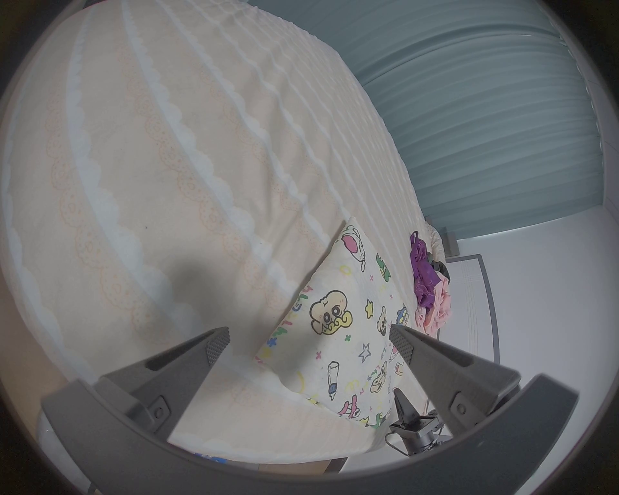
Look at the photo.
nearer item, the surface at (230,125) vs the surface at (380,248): surface at (230,125)
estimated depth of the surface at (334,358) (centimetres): 12.6
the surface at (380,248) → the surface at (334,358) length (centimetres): 24.4
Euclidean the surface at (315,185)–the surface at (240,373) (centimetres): 20.6
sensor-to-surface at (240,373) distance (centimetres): 9.7
